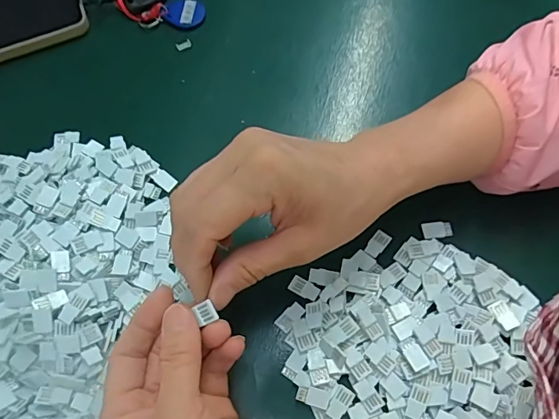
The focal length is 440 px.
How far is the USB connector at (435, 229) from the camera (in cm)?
31.5
